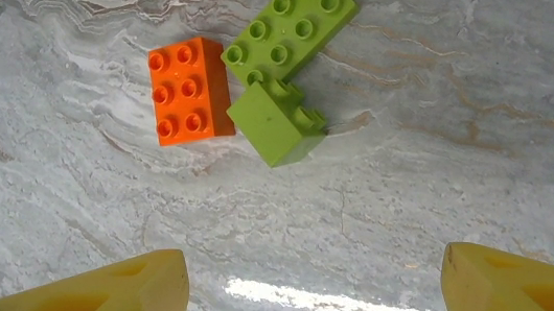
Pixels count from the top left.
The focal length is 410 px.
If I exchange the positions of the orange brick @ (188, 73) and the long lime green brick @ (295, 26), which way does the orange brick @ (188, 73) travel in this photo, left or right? Right
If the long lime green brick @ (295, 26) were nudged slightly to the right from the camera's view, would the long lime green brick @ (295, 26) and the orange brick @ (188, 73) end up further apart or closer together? Further apart
